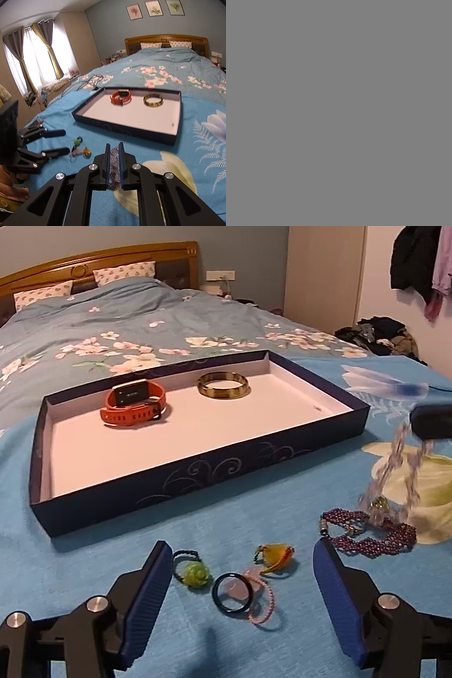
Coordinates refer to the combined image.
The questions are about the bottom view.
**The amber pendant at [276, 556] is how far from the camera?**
157 mm

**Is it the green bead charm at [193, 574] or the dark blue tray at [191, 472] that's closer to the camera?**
the green bead charm

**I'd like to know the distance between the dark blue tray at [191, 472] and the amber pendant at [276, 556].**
81 mm

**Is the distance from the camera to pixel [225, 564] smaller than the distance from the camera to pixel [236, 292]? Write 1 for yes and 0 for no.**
1

